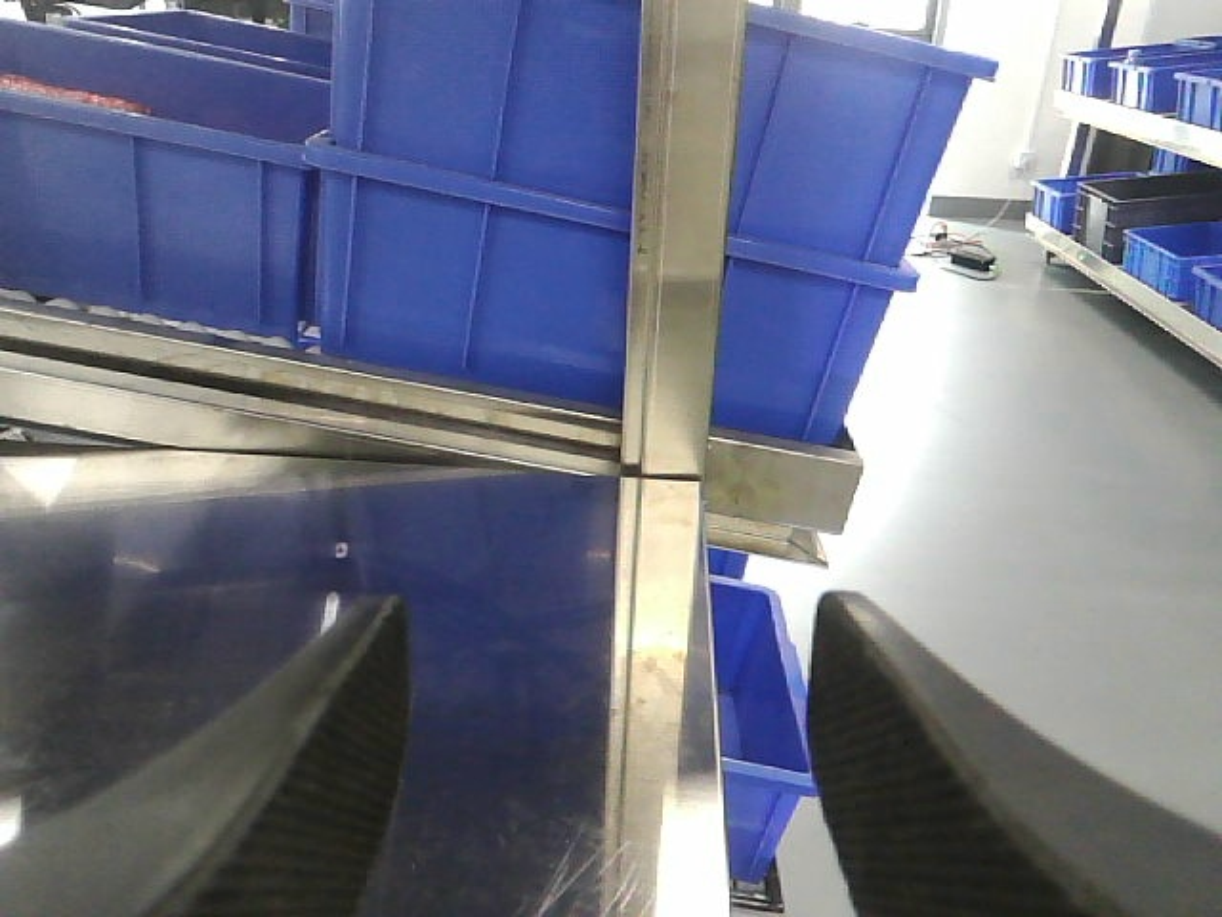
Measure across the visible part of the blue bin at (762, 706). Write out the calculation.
Real size: about 34.3 cm
Opposite edges: (754, 588), (774, 854)
Size in pixels = sqrt((774 - 754)^2 + (854 - 588)^2) = 267 px
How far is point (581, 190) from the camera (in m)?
0.714
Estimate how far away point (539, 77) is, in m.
0.681
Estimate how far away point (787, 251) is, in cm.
71.8
